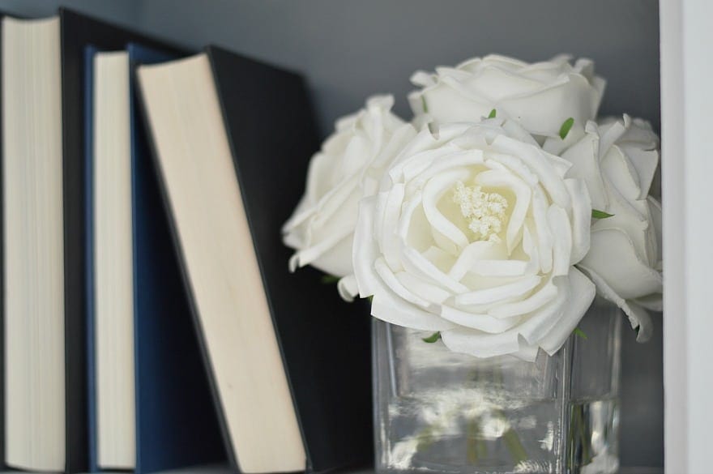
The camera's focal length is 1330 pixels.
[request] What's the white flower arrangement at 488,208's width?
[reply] approx. 15.4 cm
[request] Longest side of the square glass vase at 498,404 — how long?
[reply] approx. 11.0 cm
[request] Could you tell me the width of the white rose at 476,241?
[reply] approx. 10.1 cm
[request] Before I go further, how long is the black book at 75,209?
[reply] approx. 22.6 cm
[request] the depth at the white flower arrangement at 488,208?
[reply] approx. 55.7 cm
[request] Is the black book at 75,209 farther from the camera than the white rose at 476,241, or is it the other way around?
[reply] the black book
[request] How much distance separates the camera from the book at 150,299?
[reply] approx. 66.5 cm
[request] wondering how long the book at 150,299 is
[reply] approx. 21.1 cm
